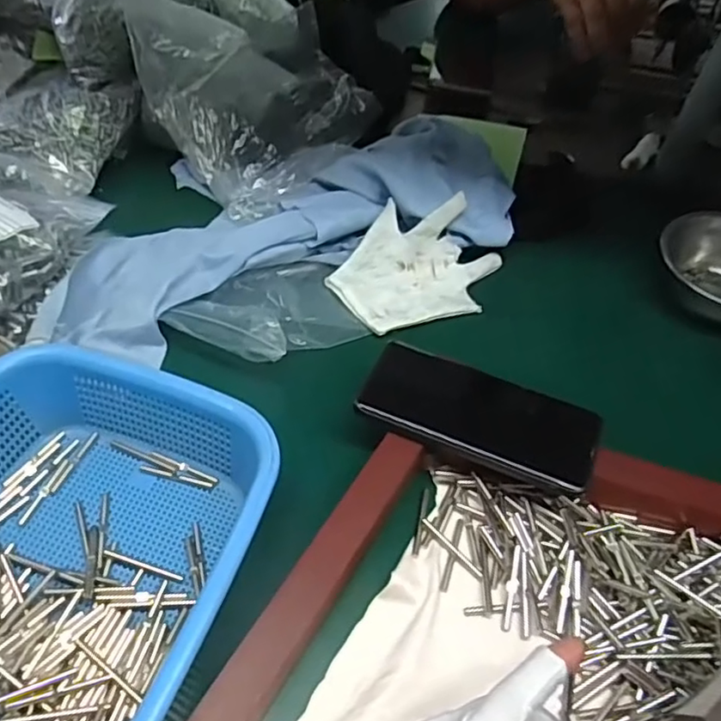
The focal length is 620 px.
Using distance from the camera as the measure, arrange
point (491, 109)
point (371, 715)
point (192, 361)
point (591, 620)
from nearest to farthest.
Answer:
point (371, 715), point (591, 620), point (192, 361), point (491, 109)

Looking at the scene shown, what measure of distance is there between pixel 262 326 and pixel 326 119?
277 mm

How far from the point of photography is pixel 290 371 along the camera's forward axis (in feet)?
1.70

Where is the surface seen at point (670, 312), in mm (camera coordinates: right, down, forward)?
(278, -41, 580)

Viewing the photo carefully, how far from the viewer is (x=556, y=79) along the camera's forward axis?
0.75 m

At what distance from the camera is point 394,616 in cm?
36.8

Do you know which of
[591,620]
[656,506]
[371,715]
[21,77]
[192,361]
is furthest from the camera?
[21,77]

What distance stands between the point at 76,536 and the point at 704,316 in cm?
53.5

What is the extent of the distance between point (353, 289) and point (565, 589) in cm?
29.9

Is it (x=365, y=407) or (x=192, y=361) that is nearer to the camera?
(x=365, y=407)

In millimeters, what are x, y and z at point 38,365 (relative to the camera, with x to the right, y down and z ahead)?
(-215, 4, 401)

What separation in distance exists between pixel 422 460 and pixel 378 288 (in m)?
0.18

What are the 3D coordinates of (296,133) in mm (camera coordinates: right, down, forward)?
(-65, -221, 633)

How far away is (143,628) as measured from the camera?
34.2 centimetres

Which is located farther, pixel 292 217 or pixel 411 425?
pixel 292 217

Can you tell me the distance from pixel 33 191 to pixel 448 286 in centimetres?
41.9

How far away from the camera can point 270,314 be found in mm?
485

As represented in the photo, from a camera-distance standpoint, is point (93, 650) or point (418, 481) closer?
point (93, 650)

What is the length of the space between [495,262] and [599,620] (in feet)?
1.09

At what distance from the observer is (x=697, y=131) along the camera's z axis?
67.1 centimetres

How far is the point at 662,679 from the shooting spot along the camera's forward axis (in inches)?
13.66

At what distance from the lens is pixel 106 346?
1.613 feet

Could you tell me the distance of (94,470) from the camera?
1.370 feet
